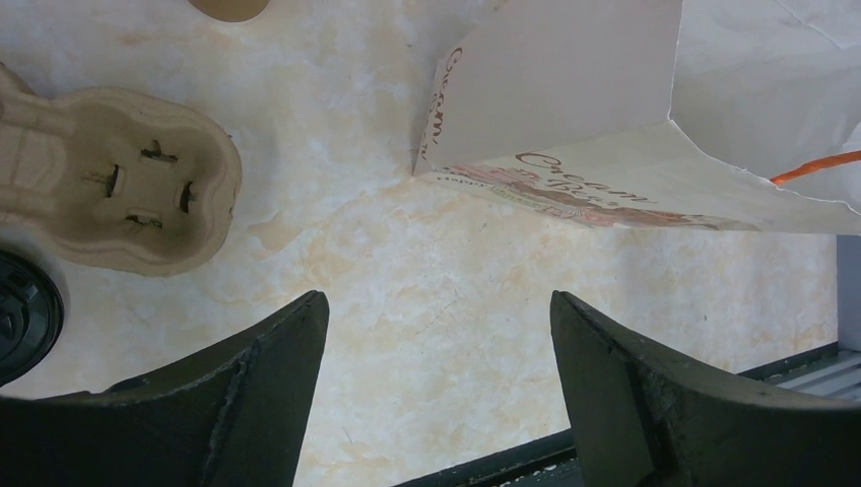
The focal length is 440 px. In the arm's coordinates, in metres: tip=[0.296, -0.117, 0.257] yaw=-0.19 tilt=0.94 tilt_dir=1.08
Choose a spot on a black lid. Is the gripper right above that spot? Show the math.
Black lid: pixel (30, 301)
Going straight down, the gripper lands at: (331, 268)
Gap right in the picture ≈ -0.195 m
Gap up in the picture ≈ -0.017 m
Picture right, in the arm's axes = (cos(yaw), sin(yaw)) = (cos(-0.19), sin(-0.19)) = (0.982, -0.189)
Picture up, in the arm's axes = (-sin(yaw), cos(yaw)) = (0.189, 0.982)
Move = gap right × picture right + gap up × picture up = -0.195 × (0.982, -0.189) + (-0.017) × (0.189, 0.982) = (-0.195, 0.020) m
Target = tip + move = (0.296, -0.117) + (-0.195, 0.020) = (0.101, -0.097) m
Length of the move = √((-0.195)² + 0.020²) = 0.196 m
Lined up (within 0.02 m)? 0.196 ≥ 0.02, so no
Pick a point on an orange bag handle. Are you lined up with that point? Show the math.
Orange bag handle: pixel (833, 161)
Going straight down, the gripper lands at: (331, 268)
Gap right in the picture ≈ 0.254 m
Gap up in the picture ≈ 0.068 m
Picture right, in the arm's axes = (cos(yaw), sin(yaw)) = (cos(-0.19), sin(-0.19)) = (0.982, -0.189)
Picture up, in the arm's axes = (-sin(yaw), cos(yaw)) = (0.189, 0.982)
Move = gap right × picture right + gap up × picture up = 0.254 × (0.982, -0.189) + 0.068 × (0.189, 0.982) = (0.262, 0.019) m
Target = tip + move = (0.296, -0.117) + (0.262, 0.019) = (0.558, -0.098) m
Length of the move = √(0.262² + 0.019²) = 0.263 m
Lined up (within 0.02 m)? 0.263 ≥ 0.02, so no
